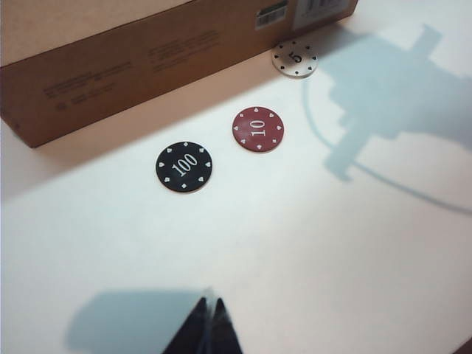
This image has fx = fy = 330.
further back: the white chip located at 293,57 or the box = the white chip
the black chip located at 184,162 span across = 38 millimeters
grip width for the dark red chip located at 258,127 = 38 millimeters
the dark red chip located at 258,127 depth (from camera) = 248 millimeters
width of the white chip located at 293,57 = 39 millimeters
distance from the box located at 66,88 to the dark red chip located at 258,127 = 128 millimeters
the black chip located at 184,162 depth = 232 millimeters
